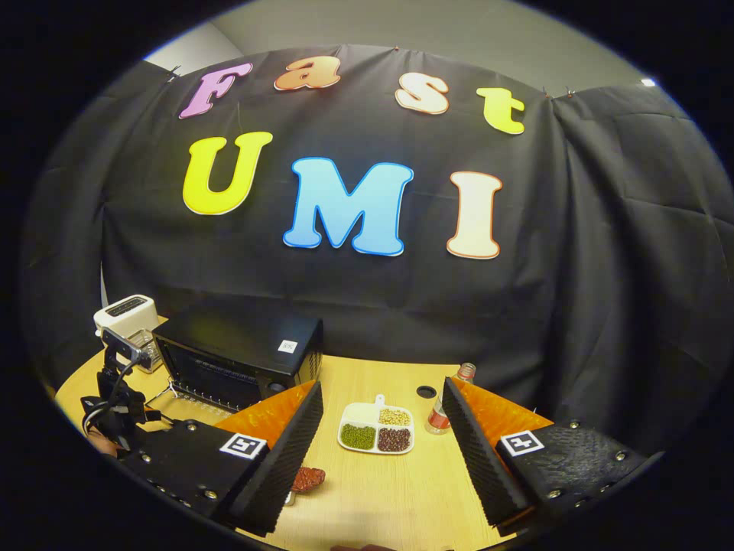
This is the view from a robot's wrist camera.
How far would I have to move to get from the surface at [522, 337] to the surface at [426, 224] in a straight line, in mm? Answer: Straight line: 539 millimetres.
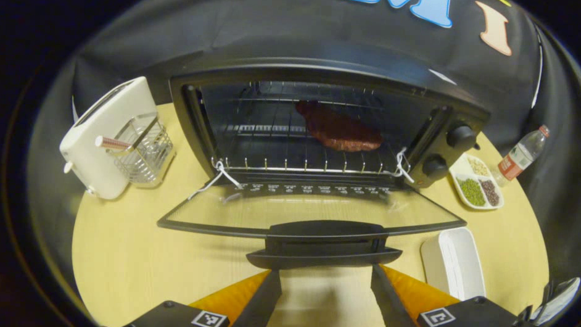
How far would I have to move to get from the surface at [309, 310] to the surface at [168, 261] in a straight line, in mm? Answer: Straight line: 188 millimetres.
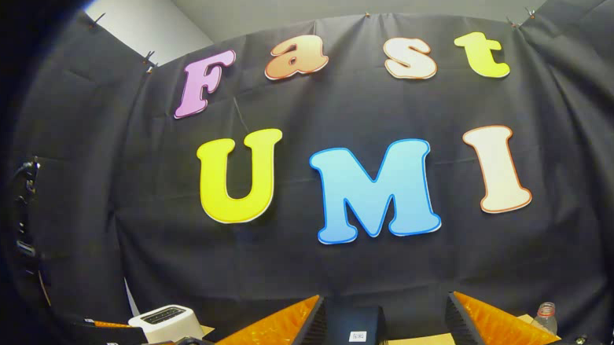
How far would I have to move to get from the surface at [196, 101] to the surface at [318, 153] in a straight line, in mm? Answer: Straight line: 552 millimetres.
